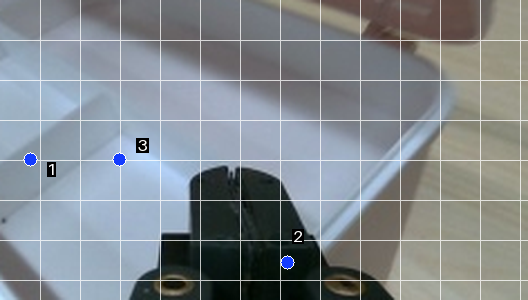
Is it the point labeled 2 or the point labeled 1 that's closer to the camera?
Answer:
The point labeled 2.
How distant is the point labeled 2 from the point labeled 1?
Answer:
Approximately 134 millimeters.
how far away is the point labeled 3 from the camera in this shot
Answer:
Approximately 188 millimeters.
